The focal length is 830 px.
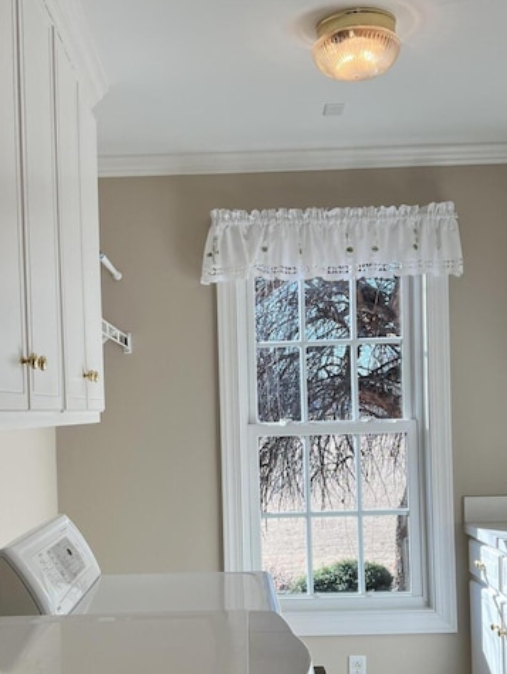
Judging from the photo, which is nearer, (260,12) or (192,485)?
(260,12)

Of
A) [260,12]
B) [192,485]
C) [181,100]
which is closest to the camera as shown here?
[260,12]

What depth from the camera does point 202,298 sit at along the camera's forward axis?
334cm

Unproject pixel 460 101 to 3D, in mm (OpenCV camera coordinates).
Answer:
(695, -786, 2929)

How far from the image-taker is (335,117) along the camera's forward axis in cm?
303

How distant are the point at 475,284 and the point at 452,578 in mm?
1169

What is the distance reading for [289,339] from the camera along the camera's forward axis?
134 inches

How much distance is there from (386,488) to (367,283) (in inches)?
33.1

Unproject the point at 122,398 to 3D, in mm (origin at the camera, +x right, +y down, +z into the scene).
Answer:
(-520, 244, 3287)

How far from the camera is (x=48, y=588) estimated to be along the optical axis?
1.70 meters

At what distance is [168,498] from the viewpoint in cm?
326

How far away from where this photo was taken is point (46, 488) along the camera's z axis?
120 inches

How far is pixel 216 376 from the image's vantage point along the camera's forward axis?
10.9 feet

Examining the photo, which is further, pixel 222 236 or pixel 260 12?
pixel 222 236

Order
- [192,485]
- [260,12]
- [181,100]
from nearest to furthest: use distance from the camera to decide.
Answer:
[260,12], [181,100], [192,485]

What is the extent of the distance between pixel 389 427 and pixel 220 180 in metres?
1.20

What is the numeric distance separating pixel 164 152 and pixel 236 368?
88 cm

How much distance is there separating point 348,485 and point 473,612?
0.69 m

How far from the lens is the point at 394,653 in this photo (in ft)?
10.7

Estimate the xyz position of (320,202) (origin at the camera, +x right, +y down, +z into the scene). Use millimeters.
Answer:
(262, -528, 3387)

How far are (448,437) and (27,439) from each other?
1622mm

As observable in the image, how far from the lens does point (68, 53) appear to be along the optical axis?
2080 mm

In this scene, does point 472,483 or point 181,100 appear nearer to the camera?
point 181,100
